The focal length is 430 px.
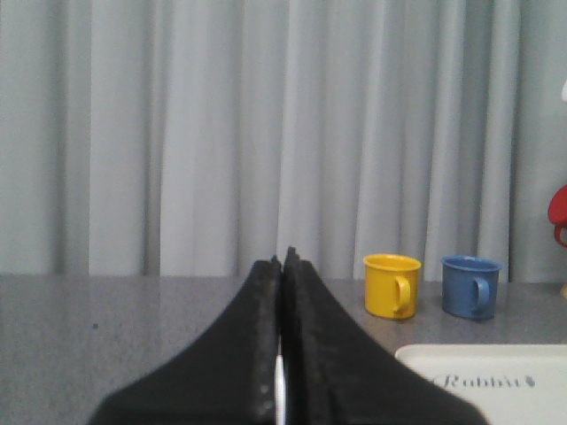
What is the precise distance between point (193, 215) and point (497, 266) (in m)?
0.485

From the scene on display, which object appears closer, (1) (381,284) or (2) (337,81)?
(1) (381,284)

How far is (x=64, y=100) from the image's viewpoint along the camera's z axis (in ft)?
2.526

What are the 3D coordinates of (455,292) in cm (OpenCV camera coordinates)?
(23.6, 13.7, 60.1)

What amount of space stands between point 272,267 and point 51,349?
0.455 meters

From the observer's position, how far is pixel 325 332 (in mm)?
81

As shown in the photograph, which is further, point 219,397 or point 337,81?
point 337,81

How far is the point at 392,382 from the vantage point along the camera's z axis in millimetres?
65

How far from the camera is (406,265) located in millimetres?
626

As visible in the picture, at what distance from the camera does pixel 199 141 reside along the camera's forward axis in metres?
0.752

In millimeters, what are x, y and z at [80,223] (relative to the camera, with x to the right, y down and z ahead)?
(-365, 55, 783)

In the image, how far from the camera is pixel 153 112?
77.4 centimetres

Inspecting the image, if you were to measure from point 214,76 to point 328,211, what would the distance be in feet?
1.007

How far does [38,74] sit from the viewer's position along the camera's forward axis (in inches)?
29.60

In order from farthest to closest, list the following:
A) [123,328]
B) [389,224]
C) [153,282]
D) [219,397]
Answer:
1. [389,224]
2. [153,282]
3. [123,328]
4. [219,397]

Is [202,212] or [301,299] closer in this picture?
[301,299]

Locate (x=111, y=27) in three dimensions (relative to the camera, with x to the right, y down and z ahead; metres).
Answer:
(-0.292, -0.280, 0.738)

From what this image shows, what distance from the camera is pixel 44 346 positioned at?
0.478m

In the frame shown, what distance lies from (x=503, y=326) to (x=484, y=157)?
1.042 ft

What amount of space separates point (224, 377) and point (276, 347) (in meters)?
0.020

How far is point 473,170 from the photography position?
775mm

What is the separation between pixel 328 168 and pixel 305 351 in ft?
2.316

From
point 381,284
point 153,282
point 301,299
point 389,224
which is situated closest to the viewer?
point 301,299
